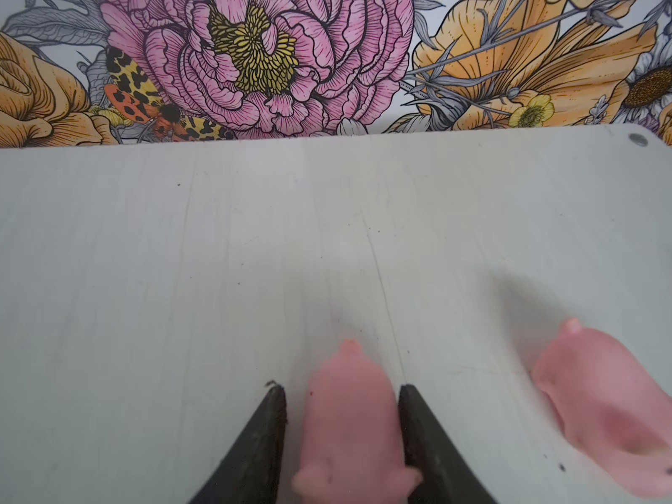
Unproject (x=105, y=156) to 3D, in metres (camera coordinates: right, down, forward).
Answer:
(-0.127, -0.050, 0.159)

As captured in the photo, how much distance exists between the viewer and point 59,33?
12.26 inches

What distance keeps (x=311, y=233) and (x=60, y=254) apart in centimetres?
11.0

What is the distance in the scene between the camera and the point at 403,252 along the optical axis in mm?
138

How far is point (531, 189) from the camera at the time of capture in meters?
0.166

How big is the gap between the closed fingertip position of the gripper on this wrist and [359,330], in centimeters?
2.9

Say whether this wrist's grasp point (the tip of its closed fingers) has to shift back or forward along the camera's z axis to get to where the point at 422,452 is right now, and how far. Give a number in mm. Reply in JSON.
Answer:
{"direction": "back", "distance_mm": 25}

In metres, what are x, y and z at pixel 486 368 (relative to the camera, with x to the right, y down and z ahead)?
(0.060, 0.043, 0.112)

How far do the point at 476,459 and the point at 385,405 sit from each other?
0.040 m

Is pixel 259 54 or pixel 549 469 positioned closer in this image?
pixel 549 469

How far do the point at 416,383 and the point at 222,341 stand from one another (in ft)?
0.249

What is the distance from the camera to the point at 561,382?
9.7 cm

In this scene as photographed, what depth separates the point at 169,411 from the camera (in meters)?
0.099

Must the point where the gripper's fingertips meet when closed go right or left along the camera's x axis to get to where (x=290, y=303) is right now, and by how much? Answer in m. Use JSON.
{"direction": "left", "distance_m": 0.021}

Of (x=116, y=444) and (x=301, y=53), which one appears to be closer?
(x=116, y=444)

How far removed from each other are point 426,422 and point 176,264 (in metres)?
0.114

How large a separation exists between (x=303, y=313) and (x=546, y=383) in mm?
94

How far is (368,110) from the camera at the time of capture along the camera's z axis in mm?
381

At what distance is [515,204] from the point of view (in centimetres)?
15.8

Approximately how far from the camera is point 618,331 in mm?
122

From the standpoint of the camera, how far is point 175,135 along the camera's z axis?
415 millimetres

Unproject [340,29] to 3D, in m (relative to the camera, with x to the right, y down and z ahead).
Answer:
(0.005, -0.230, 0.305)

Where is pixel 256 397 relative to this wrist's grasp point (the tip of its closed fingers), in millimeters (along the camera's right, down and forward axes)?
(-30, 0, 7)

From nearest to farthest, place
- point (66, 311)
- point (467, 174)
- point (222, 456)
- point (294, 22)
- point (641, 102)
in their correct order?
point (222, 456) < point (66, 311) < point (467, 174) < point (294, 22) < point (641, 102)

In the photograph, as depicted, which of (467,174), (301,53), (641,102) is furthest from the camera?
(641,102)

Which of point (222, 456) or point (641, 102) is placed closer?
point (222, 456)

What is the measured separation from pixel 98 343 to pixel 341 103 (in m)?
0.355
